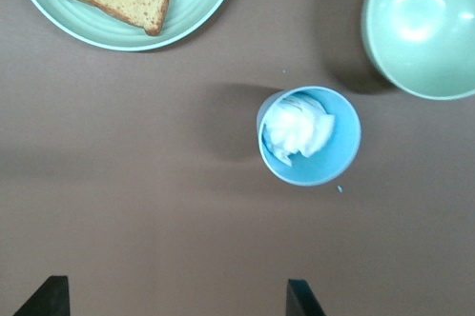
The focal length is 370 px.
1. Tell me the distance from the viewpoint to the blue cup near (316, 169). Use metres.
0.307 m
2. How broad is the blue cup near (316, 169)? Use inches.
3.3 in
